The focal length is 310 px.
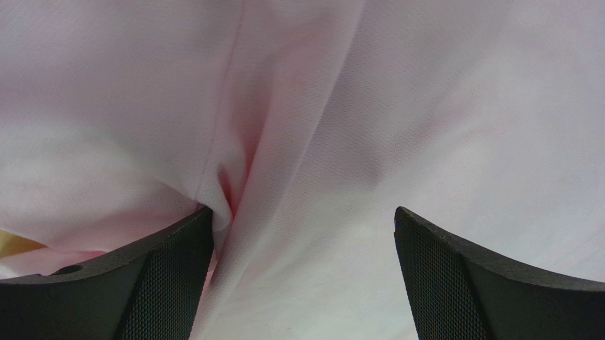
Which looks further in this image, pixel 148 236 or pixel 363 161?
pixel 363 161

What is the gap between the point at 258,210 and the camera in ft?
0.456

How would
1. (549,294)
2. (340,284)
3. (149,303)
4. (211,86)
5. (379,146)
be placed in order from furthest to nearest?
(340,284)
(379,146)
(211,86)
(149,303)
(549,294)

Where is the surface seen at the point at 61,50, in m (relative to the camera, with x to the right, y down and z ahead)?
(-0.079, -0.040, 0.098)

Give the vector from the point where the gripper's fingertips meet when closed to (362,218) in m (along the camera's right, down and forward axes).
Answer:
(0.032, 0.007, 0.024)

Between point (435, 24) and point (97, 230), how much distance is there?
0.552 ft

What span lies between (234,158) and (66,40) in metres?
0.067

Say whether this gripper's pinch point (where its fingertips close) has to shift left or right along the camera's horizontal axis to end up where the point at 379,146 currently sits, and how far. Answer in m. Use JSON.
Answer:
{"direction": "right", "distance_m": 0.036}

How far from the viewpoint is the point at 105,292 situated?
0.066 m

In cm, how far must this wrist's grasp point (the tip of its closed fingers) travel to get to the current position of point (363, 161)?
3.8

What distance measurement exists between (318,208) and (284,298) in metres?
0.074

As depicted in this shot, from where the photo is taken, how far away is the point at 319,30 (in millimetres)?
113

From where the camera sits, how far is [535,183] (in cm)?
20.9

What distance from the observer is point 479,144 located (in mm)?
175

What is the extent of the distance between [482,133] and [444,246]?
104 millimetres

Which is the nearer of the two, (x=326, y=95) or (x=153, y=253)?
(x=153, y=253)

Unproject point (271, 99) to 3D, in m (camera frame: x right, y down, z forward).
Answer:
(-0.014, -0.029, 0.123)

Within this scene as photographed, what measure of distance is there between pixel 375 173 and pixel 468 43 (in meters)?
0.072

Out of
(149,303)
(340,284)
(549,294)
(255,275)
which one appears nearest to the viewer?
(549,294)

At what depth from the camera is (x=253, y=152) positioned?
133 millimetres

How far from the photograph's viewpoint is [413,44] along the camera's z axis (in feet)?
0.422

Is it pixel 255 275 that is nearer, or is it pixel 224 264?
pixel 224 264

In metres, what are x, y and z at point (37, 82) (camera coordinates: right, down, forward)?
(-0.089, -0.030, 0.100)

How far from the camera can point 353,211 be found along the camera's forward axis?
0.167 metres

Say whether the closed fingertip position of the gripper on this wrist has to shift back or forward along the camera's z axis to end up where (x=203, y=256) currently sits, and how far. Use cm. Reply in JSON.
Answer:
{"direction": "back", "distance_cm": 2.2}

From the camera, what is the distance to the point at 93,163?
0.118m

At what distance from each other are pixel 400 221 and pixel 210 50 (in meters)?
0.105
